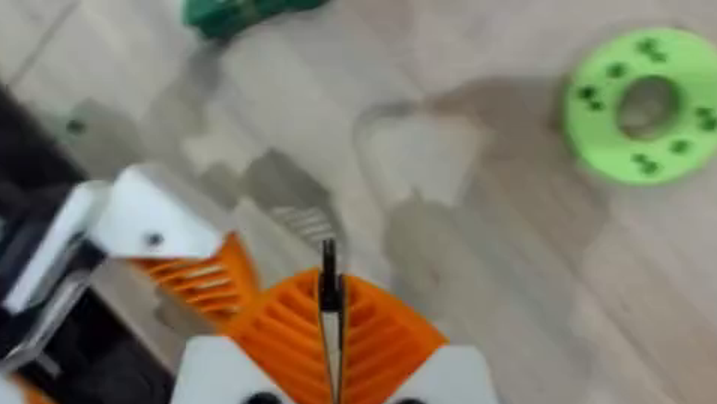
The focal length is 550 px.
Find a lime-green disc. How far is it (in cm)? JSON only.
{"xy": [666, 53], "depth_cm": 31.0}
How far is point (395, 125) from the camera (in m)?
0.375
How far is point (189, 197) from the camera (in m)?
0.250
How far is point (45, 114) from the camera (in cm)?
43.6
